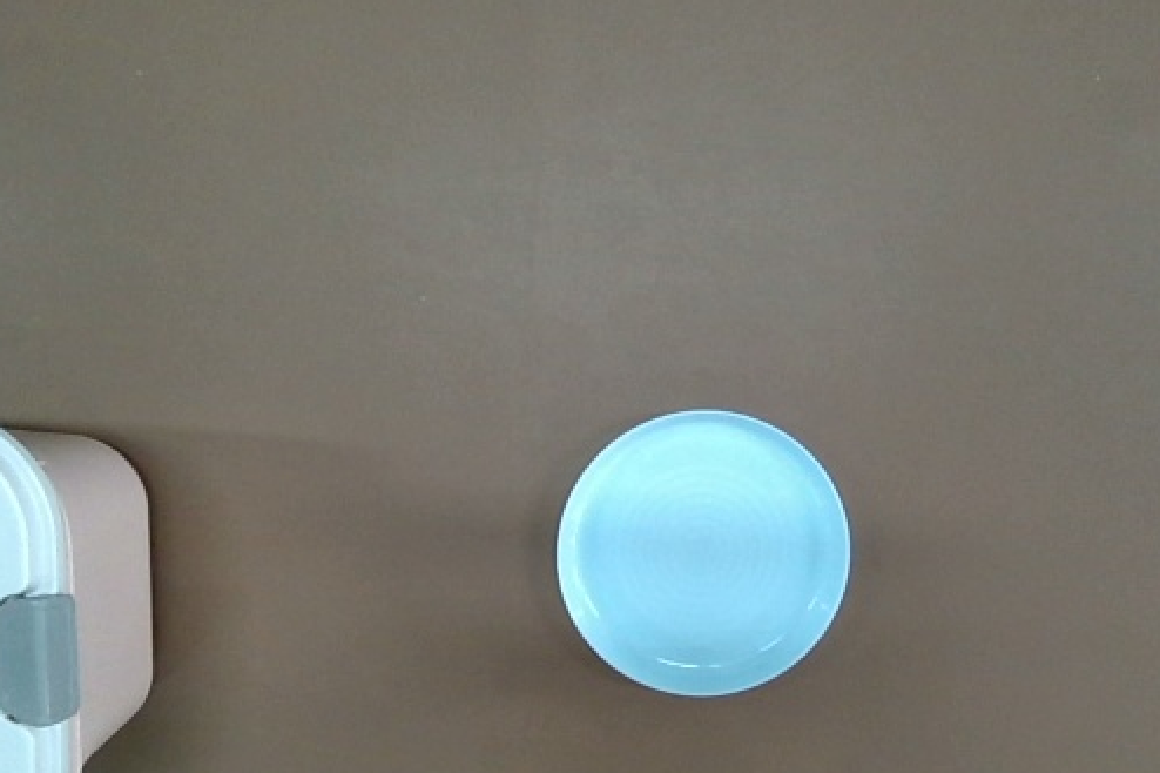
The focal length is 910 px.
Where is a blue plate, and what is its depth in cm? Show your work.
Position in the image: (705, 550)
Endpoints: (557, 553), (851, 553)
Size in pixels = 851 - 557 = 294 px
True size: about 18.5 cm
Distance = focal length * true size / size in pixels = 910 * 18.5 / 294 = 57.3 cm
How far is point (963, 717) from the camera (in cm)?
61.0
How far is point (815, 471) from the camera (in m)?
0.565
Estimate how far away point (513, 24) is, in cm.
53.3
